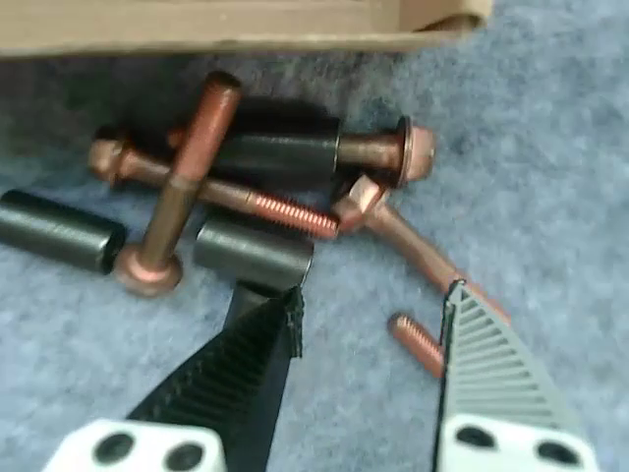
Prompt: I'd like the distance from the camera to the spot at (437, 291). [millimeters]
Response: 148mm.

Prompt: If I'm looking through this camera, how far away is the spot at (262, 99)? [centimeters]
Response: 12.9cm.

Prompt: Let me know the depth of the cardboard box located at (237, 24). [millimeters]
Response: 118mm.

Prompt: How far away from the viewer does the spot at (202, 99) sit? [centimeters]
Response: 11.0cm.

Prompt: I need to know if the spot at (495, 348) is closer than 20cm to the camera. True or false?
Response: True.

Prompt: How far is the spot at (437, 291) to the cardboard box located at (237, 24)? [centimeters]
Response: 10.2cm.

